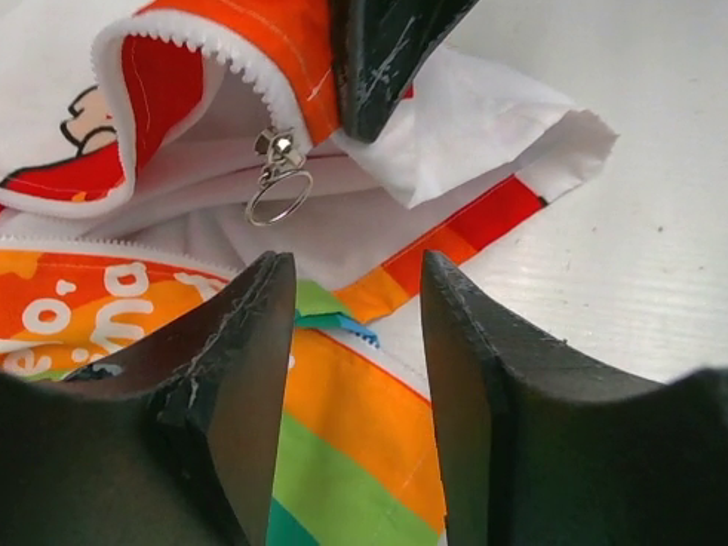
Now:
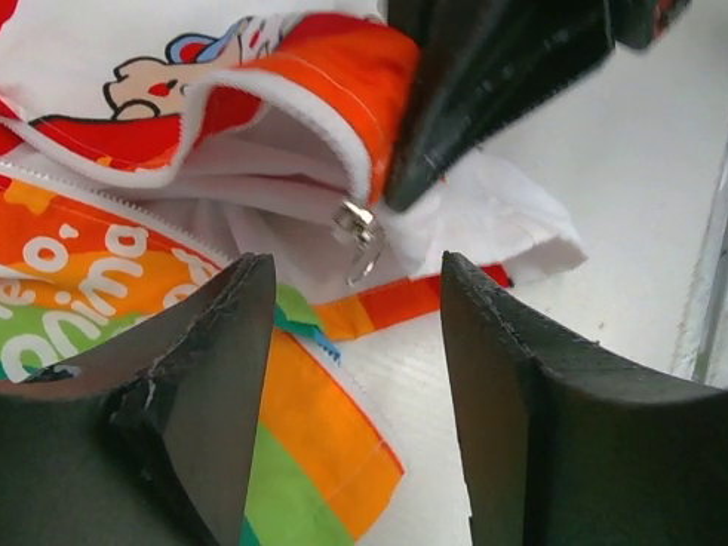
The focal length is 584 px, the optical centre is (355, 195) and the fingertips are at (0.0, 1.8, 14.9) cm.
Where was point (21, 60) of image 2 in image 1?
out of view
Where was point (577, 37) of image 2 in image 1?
out of view
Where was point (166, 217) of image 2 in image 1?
[160, 245]
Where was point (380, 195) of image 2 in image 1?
[332, 126]
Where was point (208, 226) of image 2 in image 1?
[206, 244]
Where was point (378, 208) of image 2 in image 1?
[341, 142]
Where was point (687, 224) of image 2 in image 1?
out of view
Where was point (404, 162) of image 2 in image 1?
[348, 83]
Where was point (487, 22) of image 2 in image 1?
out of view
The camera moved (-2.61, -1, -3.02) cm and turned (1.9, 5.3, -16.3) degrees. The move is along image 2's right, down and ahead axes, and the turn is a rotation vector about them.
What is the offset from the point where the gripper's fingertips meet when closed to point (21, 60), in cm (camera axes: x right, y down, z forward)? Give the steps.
Same point in image 1: out of view, so can't triangulate
Estimated depth: about 31.2 cm
Right of the camera: about -18.1 cm
Down from the camera: about -7.3 cm
Offset = (right, down, depth) - fingertips = (-18.1, -7.3, 31.2) - (0.0, 1.8, 14.9) = (-18.1, -9.1, 16.3) cm
Between the fingers? no
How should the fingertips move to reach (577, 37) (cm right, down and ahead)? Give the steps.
Same point in image 1: out of view, so can't triangulate
Estimated depth: about 16.2 cm
Right of the camera = (x - centre x) * depth / focal length = (577 - 355) * 16.2 / 584 = 6.2 cm
Down from the camera = (y - centre y) * depth / focal length = (37 - 195) * 16.2 / 584 = -4.4 cm
Offset = (right, down, depth) - fingertips = (6.2, -4.4, 16.2) - (0.0, 1.8, 14.9) = (6.2, -6.2, 1.3) cm
Between the fingers? no
